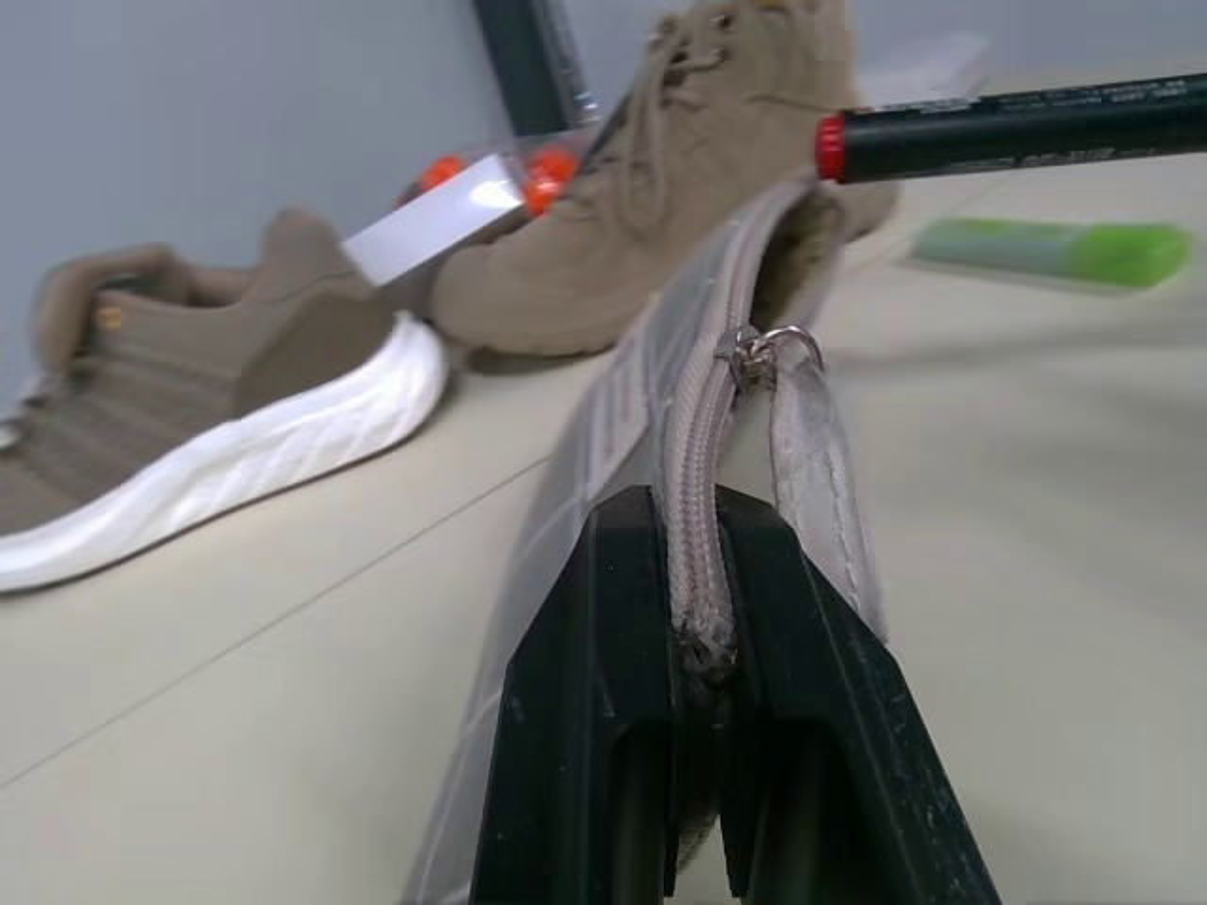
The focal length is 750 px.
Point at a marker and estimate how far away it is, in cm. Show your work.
Location: (1124, 121)
Opposite edges: (1009, 95), (1016, 168)
Size in the image = √((1016 − 1009)² + (168 − 95)²) = 73 px
Actual size ≈ 1.6 cm
Distance = focal length × actual size ÷ size in the image = 750 × 1.6 ÷ 73 = 16.4 cm
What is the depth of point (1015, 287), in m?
0.302
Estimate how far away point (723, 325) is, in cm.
10.9
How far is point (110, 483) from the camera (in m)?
0.316
